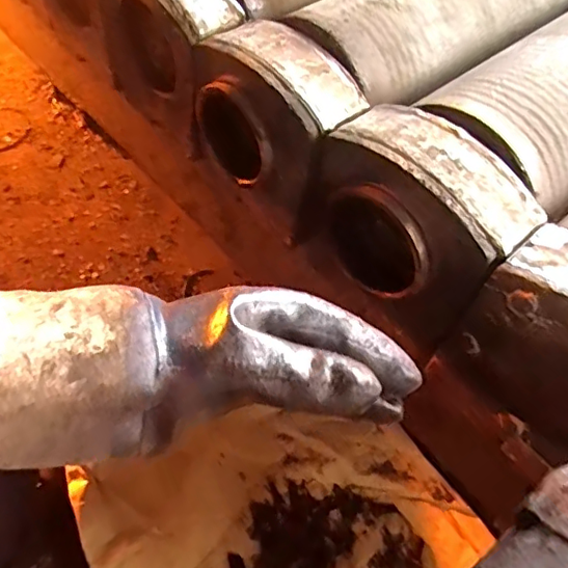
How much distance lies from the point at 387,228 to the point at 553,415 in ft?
0.581

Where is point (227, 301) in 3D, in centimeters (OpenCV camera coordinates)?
(-3.2, 0.9, 32.7)

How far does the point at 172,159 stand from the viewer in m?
0.840

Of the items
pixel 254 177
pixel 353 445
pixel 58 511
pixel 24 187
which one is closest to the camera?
pixel 254 177

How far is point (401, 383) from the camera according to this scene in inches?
14.65

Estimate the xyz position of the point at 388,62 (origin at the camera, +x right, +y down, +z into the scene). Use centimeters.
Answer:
(9.4, -20.1, 51.6)

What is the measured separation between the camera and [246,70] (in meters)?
0.482

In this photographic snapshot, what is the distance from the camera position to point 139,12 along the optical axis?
0.564 meters

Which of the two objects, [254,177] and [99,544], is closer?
[254,177]

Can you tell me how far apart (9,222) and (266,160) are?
607 mm

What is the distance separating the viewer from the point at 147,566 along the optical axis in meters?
0.669

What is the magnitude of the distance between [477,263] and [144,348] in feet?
0.792

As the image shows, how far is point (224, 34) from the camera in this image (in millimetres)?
521

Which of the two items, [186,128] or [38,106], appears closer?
[186,128]

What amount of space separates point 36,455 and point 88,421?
4.1cm

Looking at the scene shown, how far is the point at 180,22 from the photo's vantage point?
1.685 ft

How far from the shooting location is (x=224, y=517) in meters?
0.748

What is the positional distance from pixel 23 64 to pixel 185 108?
728mm

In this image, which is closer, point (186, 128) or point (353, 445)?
point (186, 128)

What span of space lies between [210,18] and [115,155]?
0.556m

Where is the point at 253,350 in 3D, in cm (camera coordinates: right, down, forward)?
(-1.6, 3.3, 30.4)

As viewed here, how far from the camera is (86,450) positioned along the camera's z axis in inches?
12.66

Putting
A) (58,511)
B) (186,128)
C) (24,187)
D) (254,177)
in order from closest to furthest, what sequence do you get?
(254,177)
(186,128)
(58,511)
(24,187)
